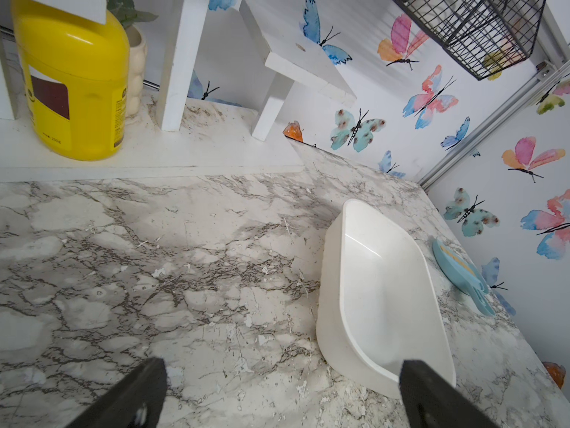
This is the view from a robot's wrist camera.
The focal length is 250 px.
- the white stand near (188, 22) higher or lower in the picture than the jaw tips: higher
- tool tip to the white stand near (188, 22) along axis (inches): 9.8
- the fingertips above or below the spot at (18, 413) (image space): above
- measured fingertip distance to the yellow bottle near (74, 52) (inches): 9.5
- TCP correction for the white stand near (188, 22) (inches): left 3.7, then up 5.8
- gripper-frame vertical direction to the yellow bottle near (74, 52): up
